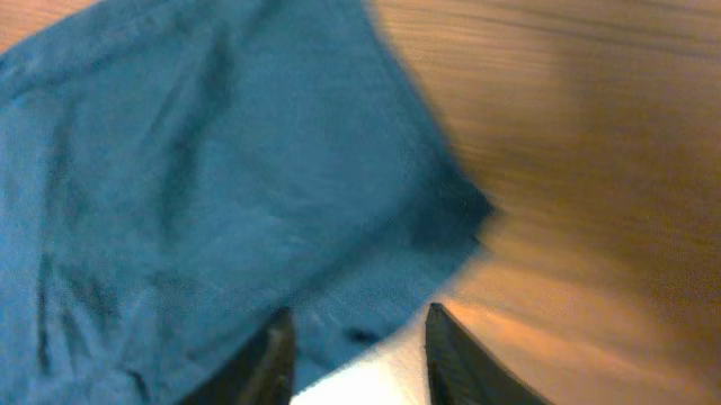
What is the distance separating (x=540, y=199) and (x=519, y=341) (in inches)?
3.13

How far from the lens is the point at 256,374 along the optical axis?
0.212ft

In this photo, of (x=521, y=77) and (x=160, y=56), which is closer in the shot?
(x=521, y=77)

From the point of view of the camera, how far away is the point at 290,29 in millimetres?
248

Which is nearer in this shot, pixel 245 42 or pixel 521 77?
pixel 521 77

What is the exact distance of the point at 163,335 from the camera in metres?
0.23

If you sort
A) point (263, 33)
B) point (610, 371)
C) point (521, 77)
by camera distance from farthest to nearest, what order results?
point (263, 33), point (521, 77), point (610, 371)

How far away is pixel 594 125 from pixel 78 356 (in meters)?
0.35

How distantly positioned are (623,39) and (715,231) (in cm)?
11.8

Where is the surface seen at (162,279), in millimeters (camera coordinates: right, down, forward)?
(-126, 51, 236)

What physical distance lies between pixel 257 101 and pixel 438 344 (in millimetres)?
212

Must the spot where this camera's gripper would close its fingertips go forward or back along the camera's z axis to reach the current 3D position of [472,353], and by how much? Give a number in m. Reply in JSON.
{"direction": "back", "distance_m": 0.024}

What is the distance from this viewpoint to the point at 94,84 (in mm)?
267

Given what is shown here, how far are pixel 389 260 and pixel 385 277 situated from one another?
0.01 meters

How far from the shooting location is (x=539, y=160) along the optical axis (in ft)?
0.69

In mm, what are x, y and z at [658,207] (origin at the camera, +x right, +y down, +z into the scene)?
(164, 4, 197)

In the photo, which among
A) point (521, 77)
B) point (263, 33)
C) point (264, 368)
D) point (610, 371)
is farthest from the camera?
point (263, 33)

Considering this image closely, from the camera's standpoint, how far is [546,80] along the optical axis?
21.7 centimetres

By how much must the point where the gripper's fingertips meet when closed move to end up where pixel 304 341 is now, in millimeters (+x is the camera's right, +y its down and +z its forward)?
(-31, 48, 121)

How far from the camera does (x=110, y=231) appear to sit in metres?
0.25

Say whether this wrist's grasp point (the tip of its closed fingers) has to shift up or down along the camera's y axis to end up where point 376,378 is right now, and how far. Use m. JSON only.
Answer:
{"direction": "down", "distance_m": 0.066}

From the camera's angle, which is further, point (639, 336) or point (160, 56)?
point (160, 56)

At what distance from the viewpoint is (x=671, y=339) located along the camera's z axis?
0.19m

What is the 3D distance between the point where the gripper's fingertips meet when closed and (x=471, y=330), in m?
0.13

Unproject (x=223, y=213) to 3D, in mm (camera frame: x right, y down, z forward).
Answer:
(-86, 8, 236)

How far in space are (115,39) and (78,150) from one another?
0.284 ft

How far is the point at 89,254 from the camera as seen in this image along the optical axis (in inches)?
9.71
